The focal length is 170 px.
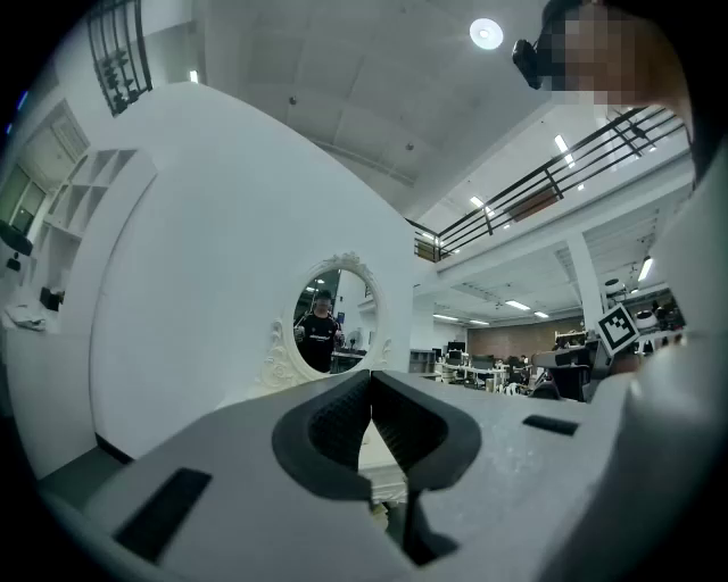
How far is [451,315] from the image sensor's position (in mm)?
4971

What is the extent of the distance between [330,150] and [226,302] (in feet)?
16.36

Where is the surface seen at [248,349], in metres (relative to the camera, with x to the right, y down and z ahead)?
(-0.551, 0.283, 0.687)

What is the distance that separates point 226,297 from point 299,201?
2.223 feet

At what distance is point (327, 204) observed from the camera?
1.01 m

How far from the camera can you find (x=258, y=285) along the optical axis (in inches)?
30.03

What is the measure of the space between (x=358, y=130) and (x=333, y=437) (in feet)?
16.79

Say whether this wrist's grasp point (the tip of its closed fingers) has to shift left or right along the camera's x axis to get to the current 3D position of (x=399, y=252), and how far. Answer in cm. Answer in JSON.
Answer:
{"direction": "right", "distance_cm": 22.2}

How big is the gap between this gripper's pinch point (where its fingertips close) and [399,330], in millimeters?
944

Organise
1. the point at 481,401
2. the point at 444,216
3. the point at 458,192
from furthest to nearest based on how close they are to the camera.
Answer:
1. the point at 444,216
2. the point at 458,192
3. the point at 481,401

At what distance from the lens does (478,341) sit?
5.58m

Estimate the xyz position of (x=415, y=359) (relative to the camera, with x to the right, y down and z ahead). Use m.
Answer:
(1.136, 1.638, 3.729)

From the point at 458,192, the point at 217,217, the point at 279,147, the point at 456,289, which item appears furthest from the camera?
the point at 458,192

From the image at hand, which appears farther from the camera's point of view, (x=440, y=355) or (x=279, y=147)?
(x=440, y=355)

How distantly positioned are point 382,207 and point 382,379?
4.260ft

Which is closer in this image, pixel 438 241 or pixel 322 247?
pixel 322 247

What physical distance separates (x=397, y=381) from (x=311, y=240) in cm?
94.5

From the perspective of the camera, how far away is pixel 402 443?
74mm

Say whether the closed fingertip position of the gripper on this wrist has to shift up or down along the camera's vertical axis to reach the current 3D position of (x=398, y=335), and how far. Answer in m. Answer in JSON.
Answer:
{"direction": "down", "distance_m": 0.227}

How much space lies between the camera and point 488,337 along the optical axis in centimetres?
557.3

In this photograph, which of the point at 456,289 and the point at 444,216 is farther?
the point at 444,216

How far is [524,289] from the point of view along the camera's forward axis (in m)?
3.25

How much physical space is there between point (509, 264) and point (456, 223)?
1.54 metres

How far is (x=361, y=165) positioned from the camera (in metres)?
4.20

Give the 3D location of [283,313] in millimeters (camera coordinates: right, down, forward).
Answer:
(-390, 113, 759)

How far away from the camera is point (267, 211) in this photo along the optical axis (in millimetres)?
852

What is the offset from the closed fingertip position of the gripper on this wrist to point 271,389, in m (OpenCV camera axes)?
(-0.441, 0.403, 0.548)
